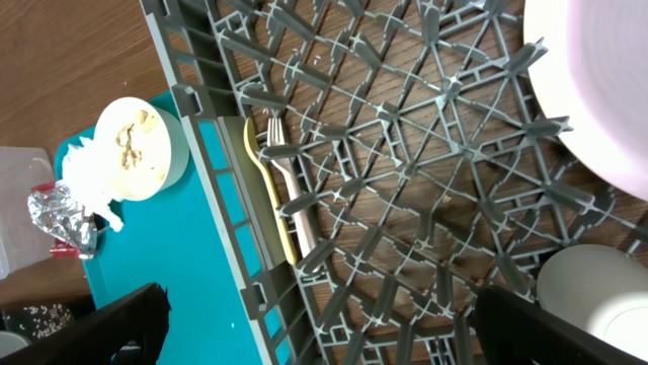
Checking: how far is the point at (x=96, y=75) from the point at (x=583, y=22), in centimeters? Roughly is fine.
55cm
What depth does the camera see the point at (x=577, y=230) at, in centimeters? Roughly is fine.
28cm
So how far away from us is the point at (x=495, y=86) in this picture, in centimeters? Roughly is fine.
29cm
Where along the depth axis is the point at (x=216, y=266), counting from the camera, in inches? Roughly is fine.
16in
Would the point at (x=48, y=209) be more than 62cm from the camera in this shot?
No
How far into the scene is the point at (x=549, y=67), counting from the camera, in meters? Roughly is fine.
0.25m
